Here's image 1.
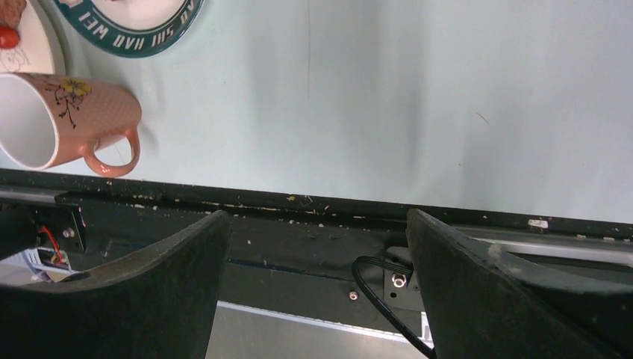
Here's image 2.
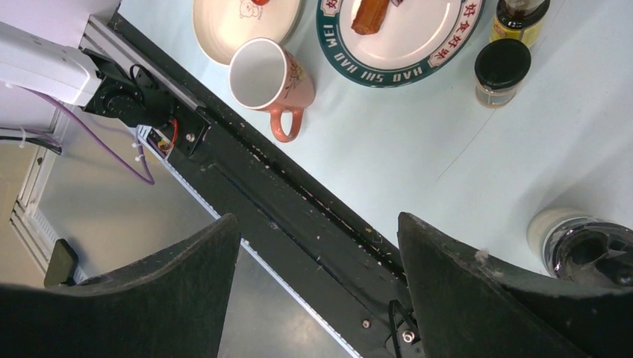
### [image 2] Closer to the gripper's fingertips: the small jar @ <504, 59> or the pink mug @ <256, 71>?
small jar

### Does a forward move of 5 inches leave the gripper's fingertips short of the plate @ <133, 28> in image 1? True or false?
True.

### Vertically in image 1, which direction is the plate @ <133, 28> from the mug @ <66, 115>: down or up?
up

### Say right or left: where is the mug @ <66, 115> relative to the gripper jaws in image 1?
left

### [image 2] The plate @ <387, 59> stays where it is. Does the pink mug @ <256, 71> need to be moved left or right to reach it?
right

